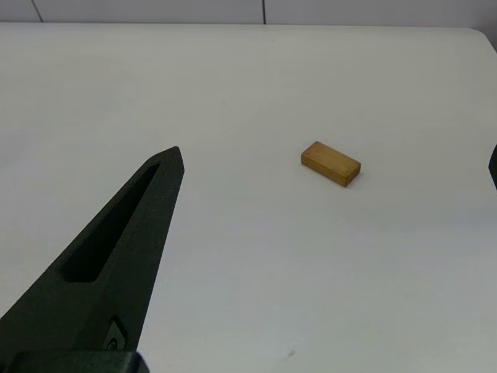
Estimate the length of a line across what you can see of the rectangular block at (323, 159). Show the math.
Actual span ~ 6.4 cm
Edges: (305, 150), (355, 176)
Apparent span = sqrt((355 - 305)**2 + (176 - 150)**2) = 56 px
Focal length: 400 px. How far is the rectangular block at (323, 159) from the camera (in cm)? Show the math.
Depth = focal length * actual span / apparent span = 400 * 6.4 / 56 = 45.7 cm
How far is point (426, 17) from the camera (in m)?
0.70
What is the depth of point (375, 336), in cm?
30.6
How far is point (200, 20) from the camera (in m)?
0.71
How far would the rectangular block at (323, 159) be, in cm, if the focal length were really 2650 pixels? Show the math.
Depth = focal length * actual span / apparent span = 2650 * 6.4 / 56 = 302.9 cm
